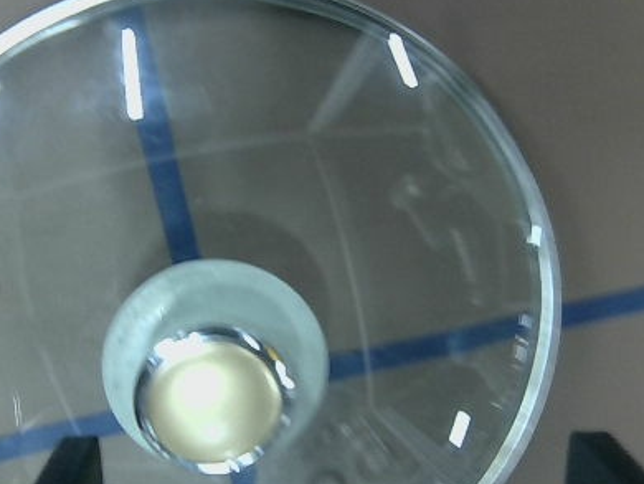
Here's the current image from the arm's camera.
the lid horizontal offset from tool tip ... Left by 2.3 cm.
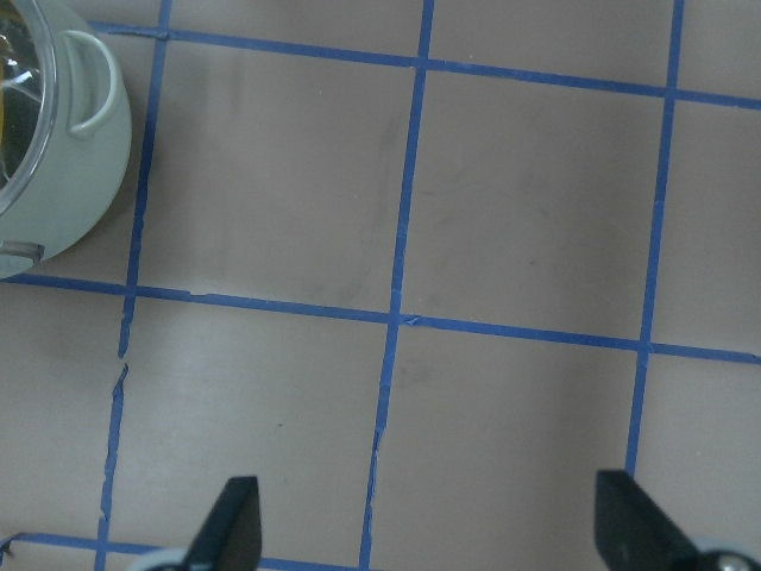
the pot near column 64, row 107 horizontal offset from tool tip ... Left by 23.6 cm.
